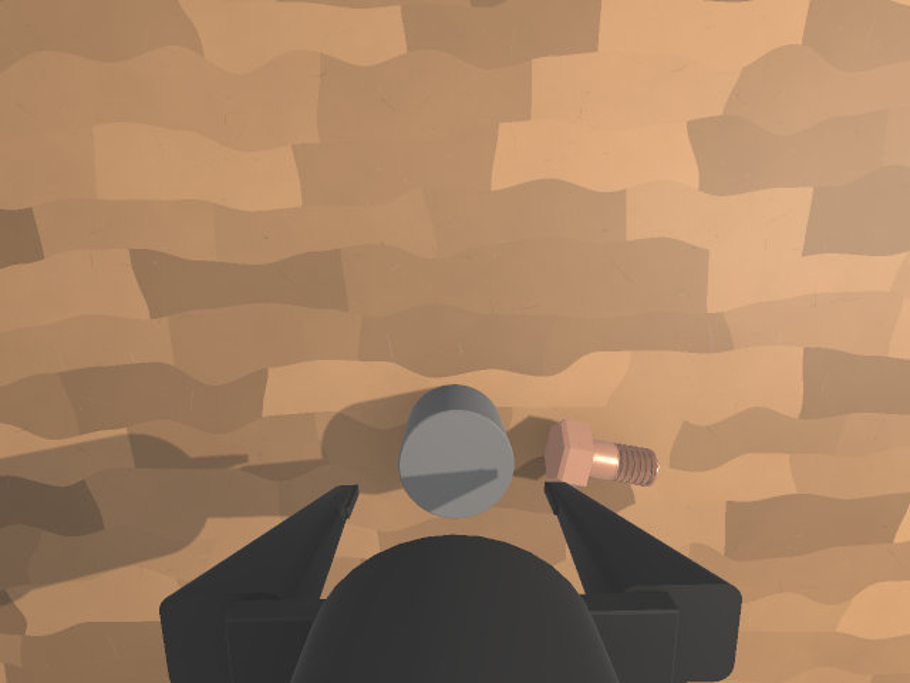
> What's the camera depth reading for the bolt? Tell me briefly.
Estimated at 21.0cm.
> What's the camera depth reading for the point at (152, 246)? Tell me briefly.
Estimated at 21.2cm.
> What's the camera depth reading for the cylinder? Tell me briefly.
Estimated at 18.8cm.
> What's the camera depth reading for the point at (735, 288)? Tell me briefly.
Estimated at 22.3cm.
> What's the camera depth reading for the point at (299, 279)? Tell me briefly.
Estimated at 21.7cm.
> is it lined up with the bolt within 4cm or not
no
